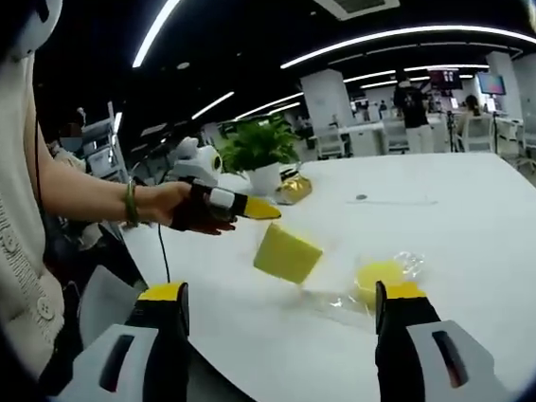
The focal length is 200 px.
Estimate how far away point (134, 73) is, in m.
2.177
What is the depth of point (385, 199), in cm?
55.2
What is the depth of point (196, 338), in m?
0.254
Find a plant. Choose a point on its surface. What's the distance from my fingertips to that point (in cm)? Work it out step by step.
Where the fingertips would meet: pixel (298, 278), depth ≈ 12.8 cm
Plant: pixel (262, 142), depth ≈ 82.3 cm
Forward = object depth - fingertip depth = 82.3 - 12.8 = 69.5 cm
Right of the fingertips ≈ -9.1 cm
Down from the fingertips ≈ -28.4 cm
Distance = √(forward² + right² + down²) = √(69.5² + (-9.1)² + (-28.4)²) = 75.6 cm
